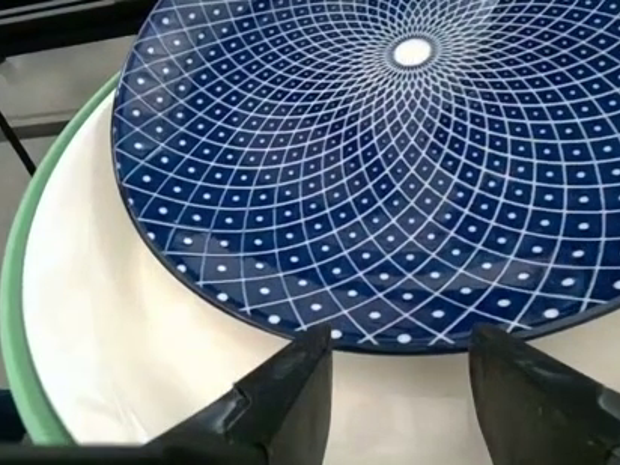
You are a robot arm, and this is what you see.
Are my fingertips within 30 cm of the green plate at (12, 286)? yes
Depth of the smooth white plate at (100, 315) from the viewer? Measured from the camera, the smooth white plate at (100, 315) is 14.5 cm away.
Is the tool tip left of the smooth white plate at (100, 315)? no
